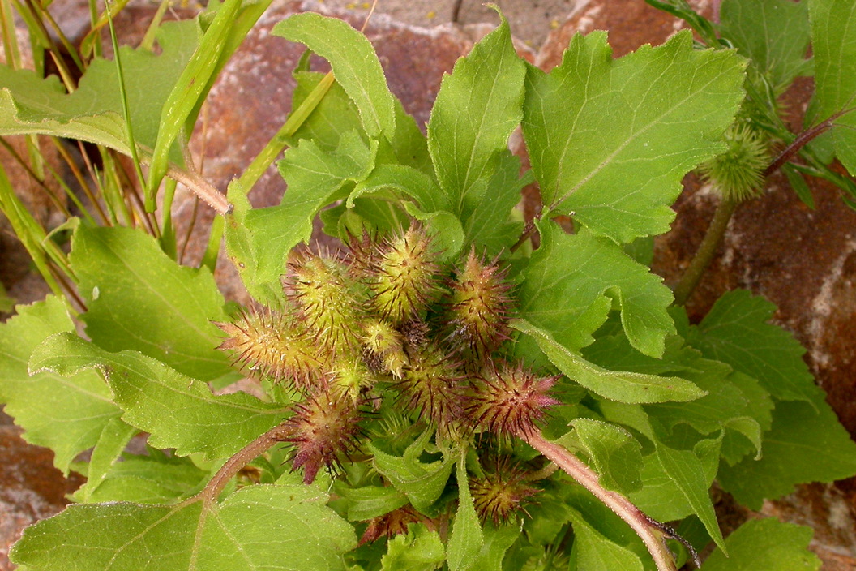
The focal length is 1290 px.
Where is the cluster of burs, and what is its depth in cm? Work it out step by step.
Position in the image: (392, 350)
Edge pixels: (223, 324), (553, 383)
Apparent span = √((553 − 223)² + (383 − 324)²) = 335 px
True span ≈ 7.0 cm
Depth = focal length × true span ÷ apparent span = 1290 × 7.0 ÷ 335 = 27.0 cm
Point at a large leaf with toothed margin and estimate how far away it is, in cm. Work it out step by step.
Position in the image: (162, 398)
Edge pixels: (38, 347), (256, 437)
Apparent span = √((256 − 38)² + (437 − 347)²) = 236 px
True span ≈ 5.0 cm
Depth = focal length × true span ÷ apparent span = 1290 × 5.0 ÷ 236 = 27.3 cm
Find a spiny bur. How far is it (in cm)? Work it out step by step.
Position in the image: (480, 306)
Edge pixels: (473, 251), (482, 356)
Apparent span = √((482 − 473)² + (356 − 251)²) = 105 px
True span ≈ 2.2 cm
Depth = focal length × true span ÷ apparent span = 1290 × 2.2 ÷ 105 = 27.0 cm
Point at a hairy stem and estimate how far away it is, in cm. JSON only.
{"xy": [622, 512], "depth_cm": 26.5}
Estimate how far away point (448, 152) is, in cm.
28.4
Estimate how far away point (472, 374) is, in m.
0.277
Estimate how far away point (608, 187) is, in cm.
28.6
